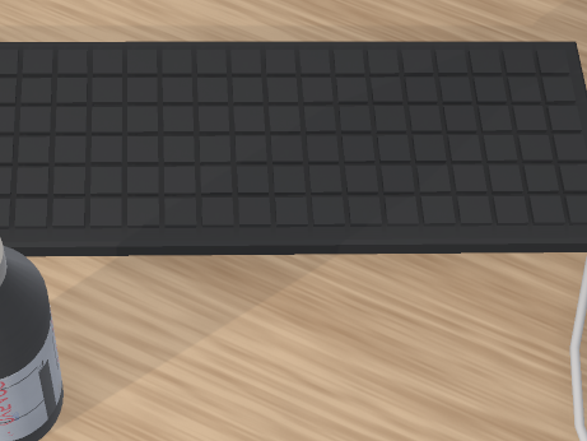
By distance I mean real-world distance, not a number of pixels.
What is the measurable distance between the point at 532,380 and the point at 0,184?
11.25 inches

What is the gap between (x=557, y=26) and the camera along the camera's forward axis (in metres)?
0.730

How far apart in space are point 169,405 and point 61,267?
0.307 ft

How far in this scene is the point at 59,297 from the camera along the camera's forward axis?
0.610 metres

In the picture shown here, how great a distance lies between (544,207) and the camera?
0.646m

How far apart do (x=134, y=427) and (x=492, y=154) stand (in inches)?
9.39

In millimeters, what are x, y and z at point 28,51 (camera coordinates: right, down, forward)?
(-145, -93, 663)

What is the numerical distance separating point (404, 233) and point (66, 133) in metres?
0.184

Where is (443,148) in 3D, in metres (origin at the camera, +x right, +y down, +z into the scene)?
(0.079, -0.038, 0.658)

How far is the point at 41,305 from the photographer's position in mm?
491

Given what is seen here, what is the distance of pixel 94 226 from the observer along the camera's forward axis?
614 millimetres

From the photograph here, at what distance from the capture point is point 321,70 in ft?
2.218

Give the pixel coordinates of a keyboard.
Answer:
(192, 148)

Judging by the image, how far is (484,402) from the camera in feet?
1.990

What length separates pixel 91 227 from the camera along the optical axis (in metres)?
0.615
